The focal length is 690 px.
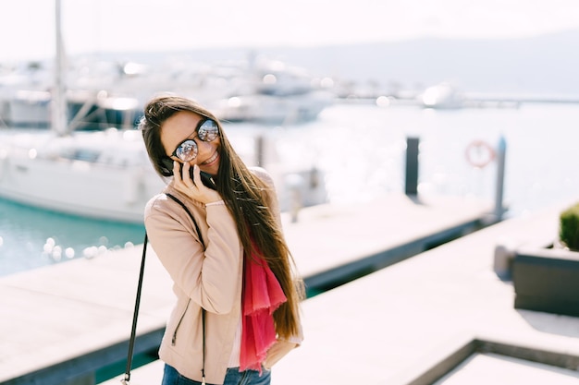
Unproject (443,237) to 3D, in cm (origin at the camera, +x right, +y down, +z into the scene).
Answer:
(251, 74, 1130)

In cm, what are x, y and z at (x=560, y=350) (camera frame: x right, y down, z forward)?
(174, 102, 446)

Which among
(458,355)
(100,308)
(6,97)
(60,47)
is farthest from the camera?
(6,97)

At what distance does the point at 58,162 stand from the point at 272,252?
20.0m

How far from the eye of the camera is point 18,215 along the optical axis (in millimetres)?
21797

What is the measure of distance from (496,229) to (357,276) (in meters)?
2.75

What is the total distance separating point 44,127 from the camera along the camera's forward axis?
61.9 metres

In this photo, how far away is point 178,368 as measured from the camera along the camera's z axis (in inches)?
91.2

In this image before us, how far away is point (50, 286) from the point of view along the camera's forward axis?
24.3 feet

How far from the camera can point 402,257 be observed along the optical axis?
9984 mm

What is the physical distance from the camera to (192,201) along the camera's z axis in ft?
7.61

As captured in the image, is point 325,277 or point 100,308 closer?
point 100,308

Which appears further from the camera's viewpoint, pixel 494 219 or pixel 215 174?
pixel 494 219

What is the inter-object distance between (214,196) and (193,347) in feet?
1.65

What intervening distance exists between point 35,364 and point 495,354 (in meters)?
3.19

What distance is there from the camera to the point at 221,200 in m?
2.25

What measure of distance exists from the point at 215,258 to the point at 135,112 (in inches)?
1837

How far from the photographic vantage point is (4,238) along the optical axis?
1883 centimetres

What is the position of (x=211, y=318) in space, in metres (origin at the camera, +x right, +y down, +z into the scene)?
(-0.26, 0.41, 2.29)

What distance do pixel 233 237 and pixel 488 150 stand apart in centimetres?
1376

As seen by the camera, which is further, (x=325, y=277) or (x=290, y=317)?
(x=325, y=277)

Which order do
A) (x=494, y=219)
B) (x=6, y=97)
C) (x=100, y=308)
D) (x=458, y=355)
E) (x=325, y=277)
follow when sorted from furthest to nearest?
(x=6, y=97) > (x=494, y=219) > (x=325, y=277) > (x=100, y=308) > (x=458, y=355)

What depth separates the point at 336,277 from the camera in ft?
27.7
